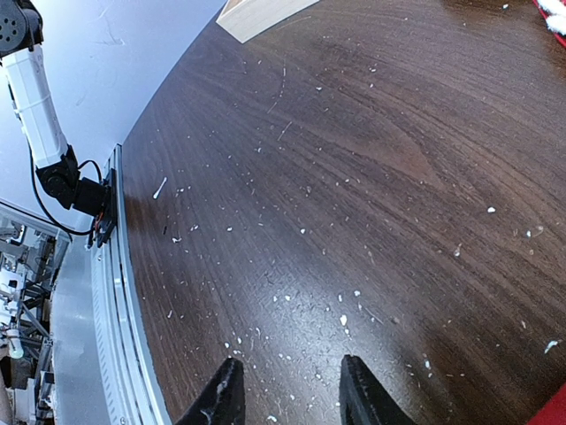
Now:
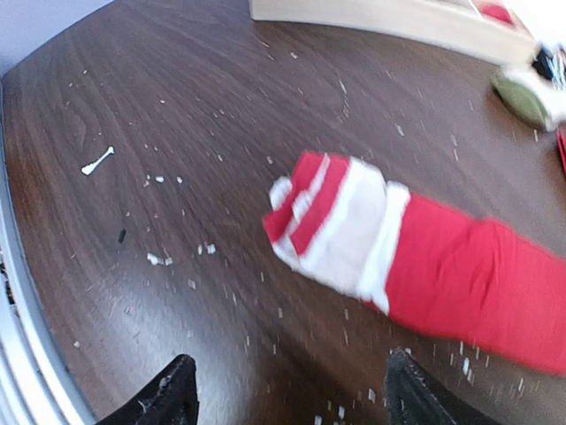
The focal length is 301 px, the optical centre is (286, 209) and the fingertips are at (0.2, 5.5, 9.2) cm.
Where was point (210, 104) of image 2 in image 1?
[208, 128]
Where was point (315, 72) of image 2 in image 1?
[268, 69]
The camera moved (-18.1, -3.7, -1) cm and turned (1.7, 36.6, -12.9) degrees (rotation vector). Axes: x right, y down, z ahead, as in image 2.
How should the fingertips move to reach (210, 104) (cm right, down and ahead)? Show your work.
Same point in image 1: (208, 128)
Lens distortion: small
With the camera's turn undone = (208, 128) rotated by (-1.7, -36.6, 12.9) degrees = (-44, 49)
Parallax in x = -44 - 210 = -254 px
Pixels from centre = -44 - 286 = -330 px
Depth = (focal length * move right - pixels from centre * move ahead) / parallax = (301 * (-18.1) - (-330) * (-1)) / (-254) = (-5448.1 - 330) / (-254) = -5778.1 / (-254) = 22.7 cm
Right of the camera ~ -6.2 cm
Down from the camera ~ -8.5 cm
From the fingertips = (right, down, depth) - fingertips = (-6.2, -8.5, 22.7) - (0.2, 5.5, 9.2) = (-6.4, -14.0, 13.5) cm
If I closed now, would that point be between the fingertips? no
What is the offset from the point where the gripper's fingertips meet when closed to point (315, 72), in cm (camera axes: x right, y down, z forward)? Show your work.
Same point in image 1: (268, 69)
Lens distortion: significant, but it mostly cancels in the depth
With the camera's turn undone = (268, 69) rotated by (-1.7, -36.6, 12.9) degrees = (83, 21)
Parallax in x = 83 - 315 = -232 px
Pixels from centre = 83 - 286 = -203 px
Depth = (focal length * move right - pixels from centre * move ahead) / parallax = (301 * (-18.1) - (-203) * (-1)) / (-232) = (-5448.1 - 203) / (-232) = -5651.1 / (-232) = 24.4 cm
Right of the camera ~ 2.5 cm
Down from the camera ~ -12.0 cm
From the fingertips = (right, down, depth) - fingertips = (2.5, -12.0, 24.4) - (0.2, 5.5, 9.2) = (2.3, -17.5, 15.2) cm
If I closed now, would that point be between the fingertips? no
